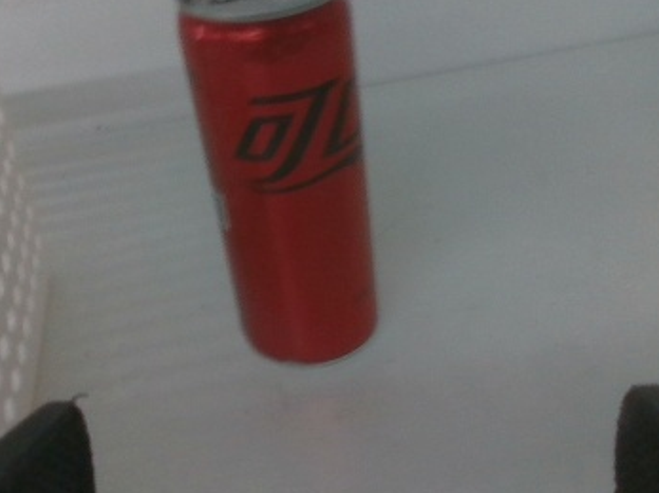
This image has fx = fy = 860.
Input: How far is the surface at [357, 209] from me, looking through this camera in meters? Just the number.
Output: 0.302
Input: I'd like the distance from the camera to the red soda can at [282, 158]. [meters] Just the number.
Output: 0.274
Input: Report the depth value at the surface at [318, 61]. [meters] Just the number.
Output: 0.261
